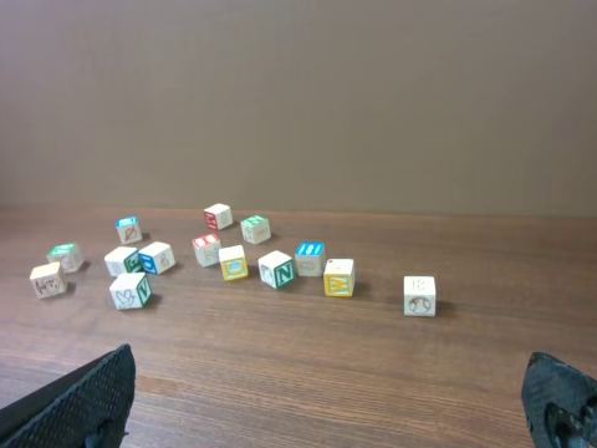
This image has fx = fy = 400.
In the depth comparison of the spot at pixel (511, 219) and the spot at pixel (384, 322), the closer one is the spot at pixel (384, 322).
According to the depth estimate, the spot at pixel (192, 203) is seven hundred fifty-one millimetres from the camera.
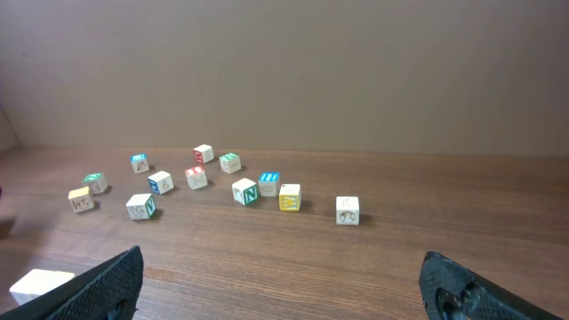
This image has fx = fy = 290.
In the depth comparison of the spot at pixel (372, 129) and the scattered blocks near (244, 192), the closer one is the scattered blocks near (244, 192).
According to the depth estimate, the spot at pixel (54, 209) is five hundred nine millimetres from the camera.
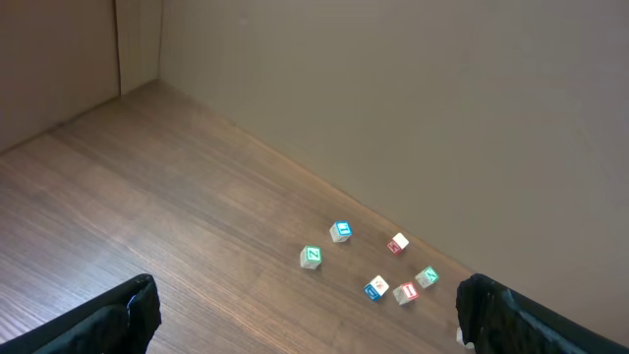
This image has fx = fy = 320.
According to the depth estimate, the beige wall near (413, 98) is five hundred seventy-six millimetres from the camera.
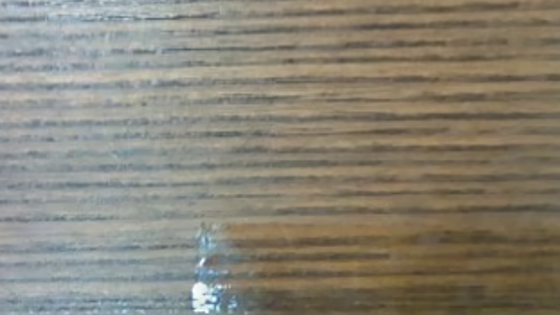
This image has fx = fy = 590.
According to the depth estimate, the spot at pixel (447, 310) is one hundred millimetres from the camera.
